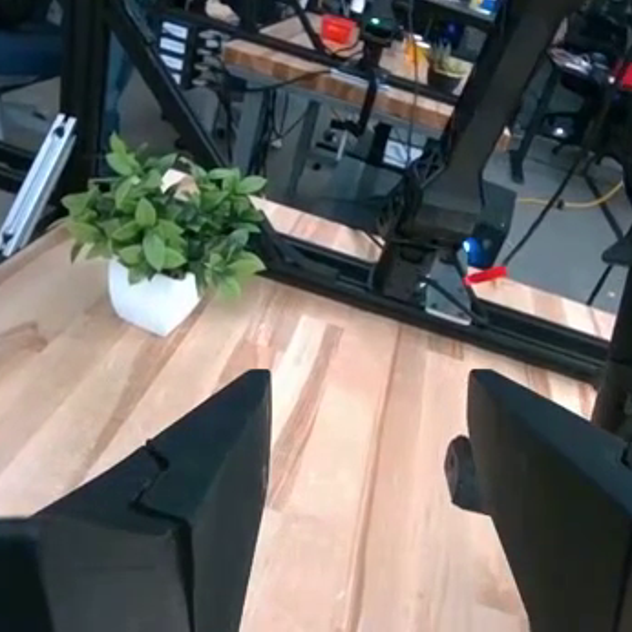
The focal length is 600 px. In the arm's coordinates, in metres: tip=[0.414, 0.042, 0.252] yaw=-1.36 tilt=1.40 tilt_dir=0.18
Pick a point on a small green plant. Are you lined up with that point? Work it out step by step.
Small green plant: pixel (174, 231)
Going straight down, the gripper lands: below the picture
Error right in the picture ≈ -0.097 m
Error up in the picture ≈ 0.311 m
Picture right, in the arm's axes = (cos(yaw), sin(yaw)) = (cos(-1.36), sin(-1.36)) = (0.209, -0.978)
Picture up, in the arm's axes = (-sin(yaw), cos(yaw)) = (0.978, 0.209)
Move = error right · picture right + error up · picture up = -0.097 · (0.209, -0.978) + 0.311 · (0.978, 0.209) = (0.284, 0.160) m
New position = tip + move = (0.414, 0.042) + (0.284, 0.160) = (0.698, 0.202) m
Distance to move = √(0.284² + 0.160²) = 0.326 m
Lined up (within 0.02 m)? 0.326 ≥ 0.02, so no
